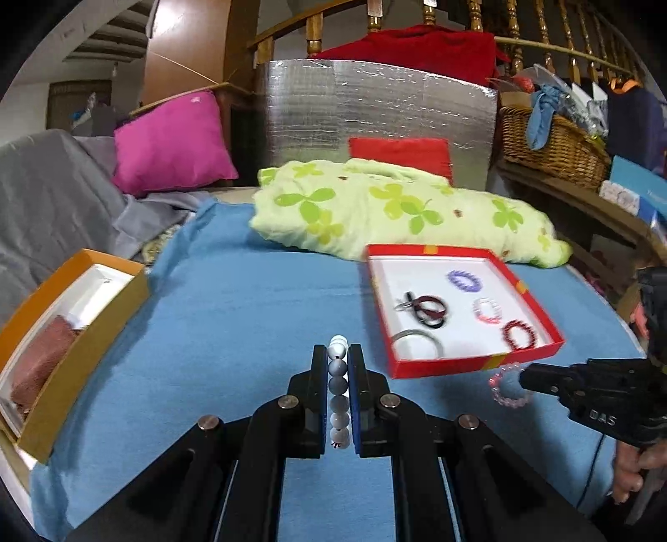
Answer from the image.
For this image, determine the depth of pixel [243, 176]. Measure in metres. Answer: 0.981 metres
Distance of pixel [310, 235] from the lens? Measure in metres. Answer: 0.456 metres
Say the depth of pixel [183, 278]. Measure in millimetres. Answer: 406 millimetres
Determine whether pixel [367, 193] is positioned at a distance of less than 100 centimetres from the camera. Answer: Yes
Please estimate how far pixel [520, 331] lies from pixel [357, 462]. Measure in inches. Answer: 11.6 inches
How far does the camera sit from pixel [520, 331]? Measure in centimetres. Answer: 29.9 centimetres
